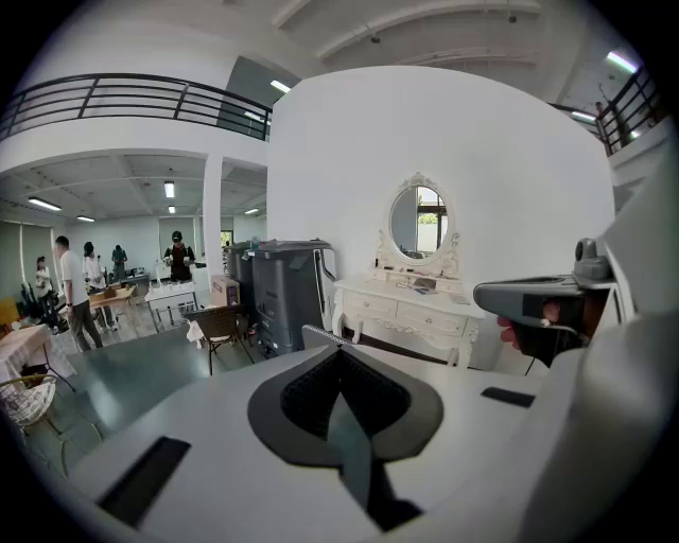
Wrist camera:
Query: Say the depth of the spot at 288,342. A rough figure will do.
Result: 113 cm
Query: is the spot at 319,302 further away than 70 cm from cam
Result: yes
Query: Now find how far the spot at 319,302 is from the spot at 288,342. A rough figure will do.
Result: 40 cm
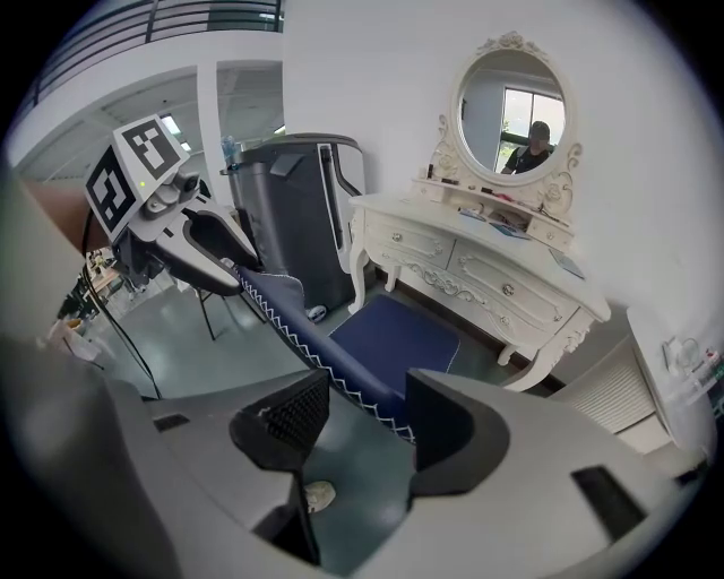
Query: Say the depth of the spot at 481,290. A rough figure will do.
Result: 47 cm
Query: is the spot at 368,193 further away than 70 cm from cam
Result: yes
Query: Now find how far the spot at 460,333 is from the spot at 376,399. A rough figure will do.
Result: 120 cm
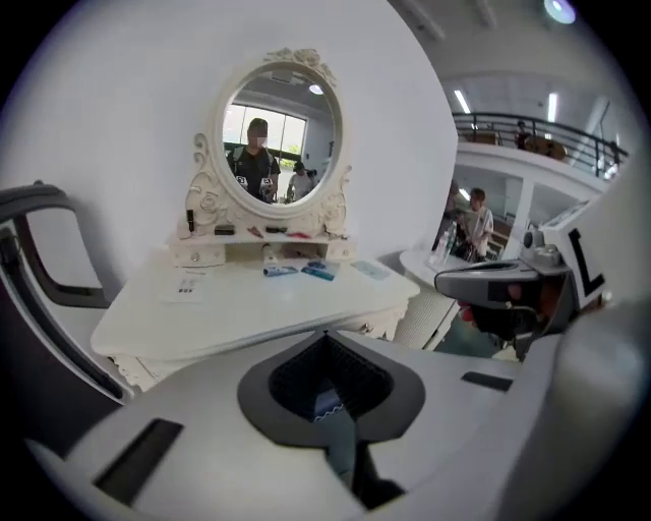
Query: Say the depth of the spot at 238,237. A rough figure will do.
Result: 46 cm
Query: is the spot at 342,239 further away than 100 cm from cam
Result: no
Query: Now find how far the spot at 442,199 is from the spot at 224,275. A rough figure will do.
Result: 192 cm
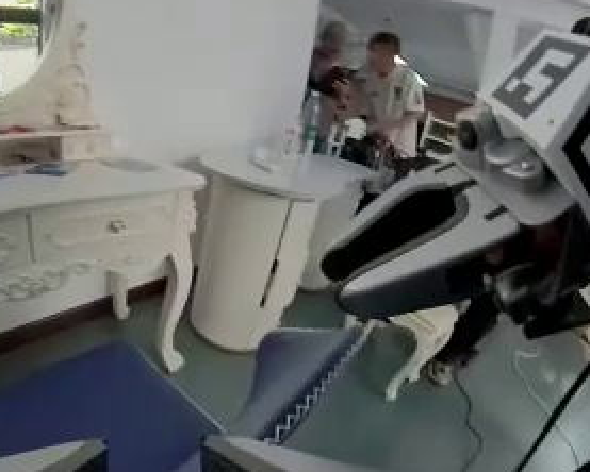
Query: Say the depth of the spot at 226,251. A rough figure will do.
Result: 118 cm
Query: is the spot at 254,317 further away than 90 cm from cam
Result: yes
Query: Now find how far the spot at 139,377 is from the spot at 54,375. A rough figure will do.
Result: 19 cm
